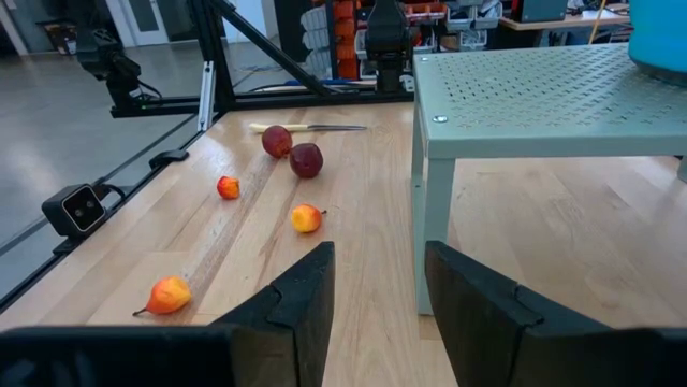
The spot at (436,36) sits 217.0 cm from the camera.
Ranking the spot at (263,246) and the spot at (649,323) by depth, the farther comes out as the spot at (263,246).
Measured from the camera, the spot at (97,141) is 270.4 cm away.
The spot at (563,31) is at a depth of 209.1 cm.
As the crow flies, the spot at (263,246) to the spot at (649,323) is 33.0 cm.
The depth of the spot at (549,223) is 36.0 cm.
The spot at (174,268) lies at roughly 34.7 cm from the camera.
distance from the spot at (97,141) to the spot at (436,36) is roughly 261.9 cm
